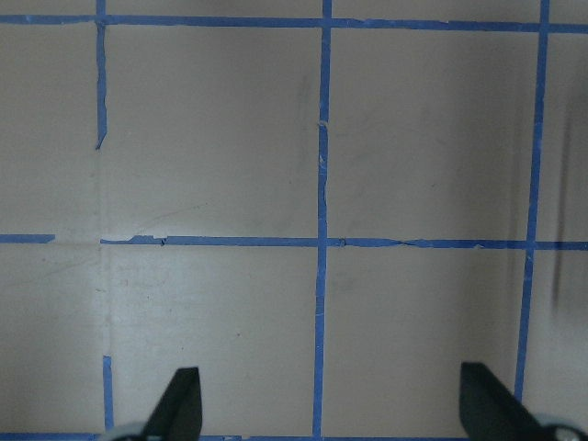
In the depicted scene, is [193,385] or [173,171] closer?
[193,385]

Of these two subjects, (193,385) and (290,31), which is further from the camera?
(290,31)

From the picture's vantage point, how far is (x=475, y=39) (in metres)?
0.46

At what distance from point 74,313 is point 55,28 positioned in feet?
1.04

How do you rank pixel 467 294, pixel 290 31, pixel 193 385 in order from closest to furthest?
pixel 193 385 < pixel 290 31 < pixel 467 294

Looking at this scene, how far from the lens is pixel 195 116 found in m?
0.47

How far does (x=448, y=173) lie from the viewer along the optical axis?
47.7 cm

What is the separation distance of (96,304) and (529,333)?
50.5cm

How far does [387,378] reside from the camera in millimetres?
501

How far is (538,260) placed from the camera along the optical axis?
0.49 m

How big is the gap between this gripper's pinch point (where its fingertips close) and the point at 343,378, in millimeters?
367

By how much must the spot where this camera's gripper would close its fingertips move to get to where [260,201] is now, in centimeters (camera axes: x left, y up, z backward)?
(5.5, 7.8, -31.9)

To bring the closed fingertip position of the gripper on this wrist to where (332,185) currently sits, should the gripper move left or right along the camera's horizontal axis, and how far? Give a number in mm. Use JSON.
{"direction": "right", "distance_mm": 26}

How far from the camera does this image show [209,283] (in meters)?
0.49

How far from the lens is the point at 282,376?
1.639 feet

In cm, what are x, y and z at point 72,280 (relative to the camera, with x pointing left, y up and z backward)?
(26.0, -7.2, -48.6)

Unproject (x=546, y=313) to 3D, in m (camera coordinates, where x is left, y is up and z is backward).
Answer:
(-0.288, -0.113, -0.495)

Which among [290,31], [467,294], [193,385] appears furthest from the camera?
[467,294]

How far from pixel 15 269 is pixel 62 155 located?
0.470ft

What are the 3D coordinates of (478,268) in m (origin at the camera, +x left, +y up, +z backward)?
(-0.206, -0.059, -0.488)

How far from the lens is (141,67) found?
0.46m

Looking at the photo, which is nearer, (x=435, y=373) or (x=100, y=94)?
(x=100, y=94)

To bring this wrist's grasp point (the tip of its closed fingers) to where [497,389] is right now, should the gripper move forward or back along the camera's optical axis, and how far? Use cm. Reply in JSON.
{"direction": "back", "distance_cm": 3.5}

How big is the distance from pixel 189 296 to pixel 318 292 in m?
0.15

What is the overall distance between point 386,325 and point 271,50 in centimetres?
33.7

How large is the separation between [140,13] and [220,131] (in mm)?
152

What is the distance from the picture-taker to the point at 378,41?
0.46 metres
